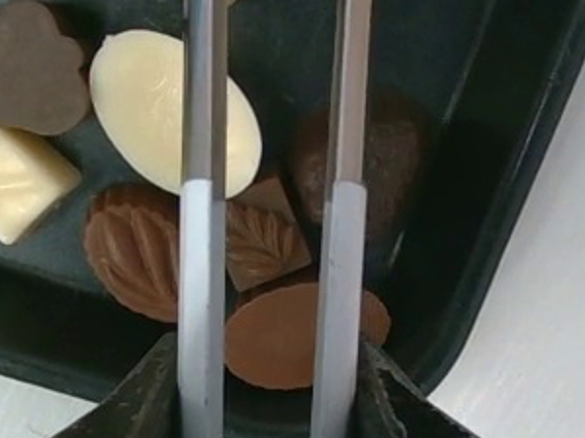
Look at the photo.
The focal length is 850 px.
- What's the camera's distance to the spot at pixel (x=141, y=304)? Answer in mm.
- 182 mm from the camera.
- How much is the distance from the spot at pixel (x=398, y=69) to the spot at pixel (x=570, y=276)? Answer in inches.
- Straight line: 2.5 in.
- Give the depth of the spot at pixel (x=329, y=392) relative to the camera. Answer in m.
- About 0.111 m from the camera.
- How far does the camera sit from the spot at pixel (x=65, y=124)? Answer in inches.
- 6.8 in.
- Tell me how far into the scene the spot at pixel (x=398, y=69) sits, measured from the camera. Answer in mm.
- 186 mm from the camera.
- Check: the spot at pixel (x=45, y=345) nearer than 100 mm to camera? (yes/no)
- No
